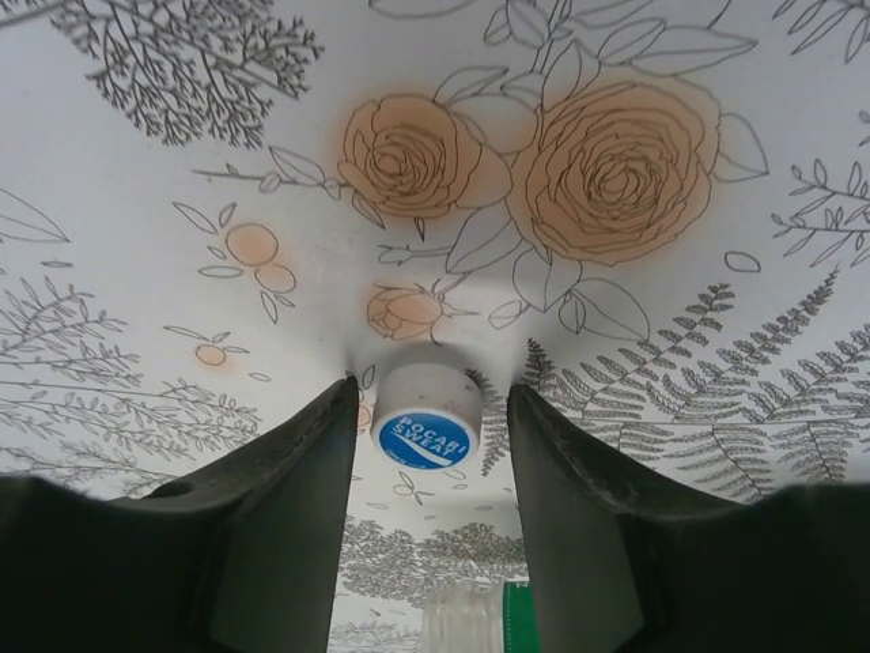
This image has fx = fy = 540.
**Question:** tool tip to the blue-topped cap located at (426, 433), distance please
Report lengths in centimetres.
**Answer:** 1.3 cm

